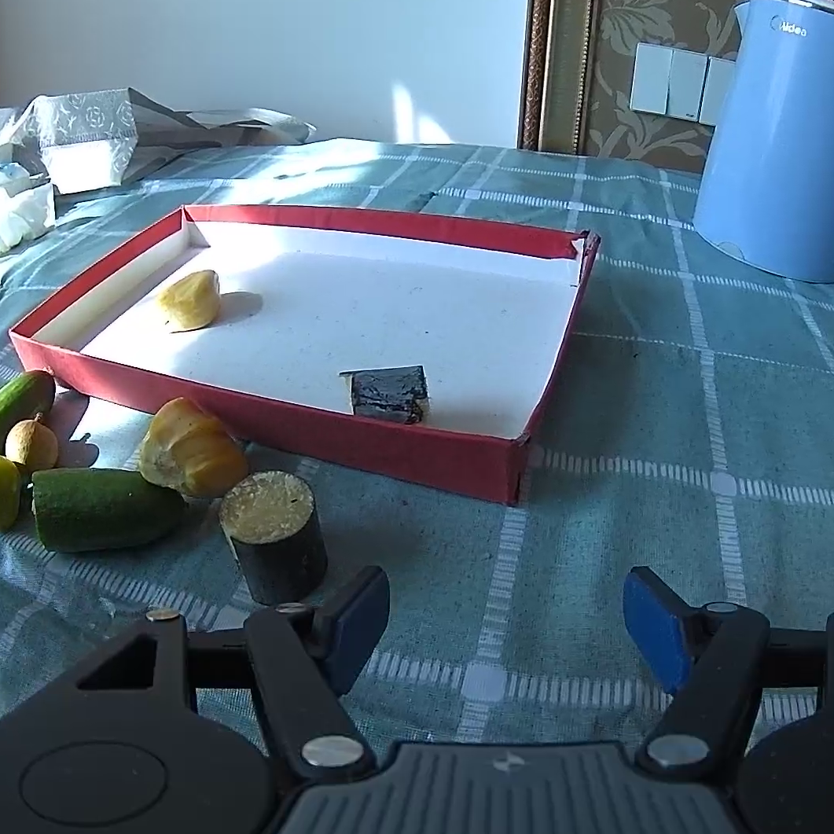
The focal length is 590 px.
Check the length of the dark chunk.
Approximately 3.1cm
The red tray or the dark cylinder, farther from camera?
The red tray
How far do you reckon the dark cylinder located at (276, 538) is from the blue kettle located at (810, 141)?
Approximately 43.9cm
